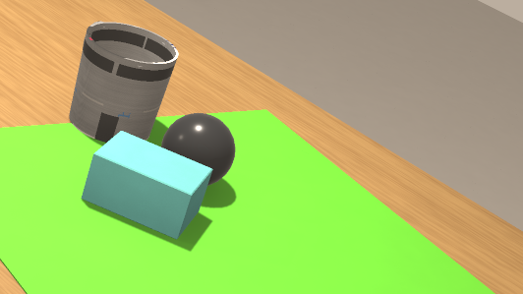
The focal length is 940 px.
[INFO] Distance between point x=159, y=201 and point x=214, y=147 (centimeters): 7.1
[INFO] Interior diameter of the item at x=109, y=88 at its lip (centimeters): 7.0
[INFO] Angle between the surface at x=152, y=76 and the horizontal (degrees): 87
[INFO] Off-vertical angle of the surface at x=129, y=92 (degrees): 3
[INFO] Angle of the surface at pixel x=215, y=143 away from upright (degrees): 42
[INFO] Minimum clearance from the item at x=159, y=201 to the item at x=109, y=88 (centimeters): 4.6
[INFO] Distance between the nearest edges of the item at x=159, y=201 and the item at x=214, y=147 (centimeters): 0.9
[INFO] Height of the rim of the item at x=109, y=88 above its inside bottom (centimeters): 7.1
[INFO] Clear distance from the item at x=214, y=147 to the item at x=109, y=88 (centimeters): 2.9
